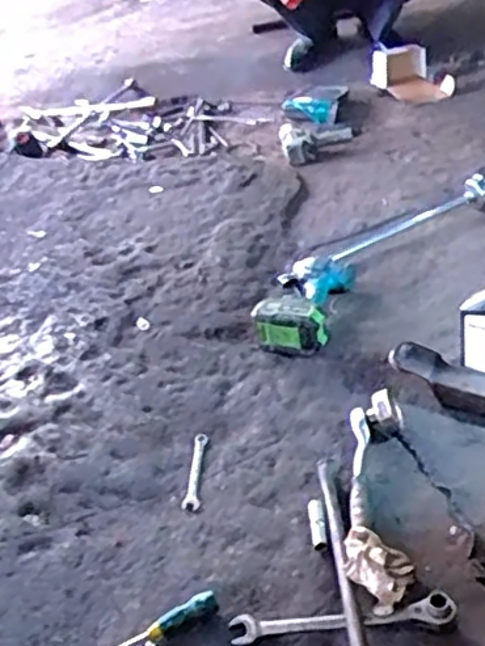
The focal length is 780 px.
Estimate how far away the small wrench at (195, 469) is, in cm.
124.2
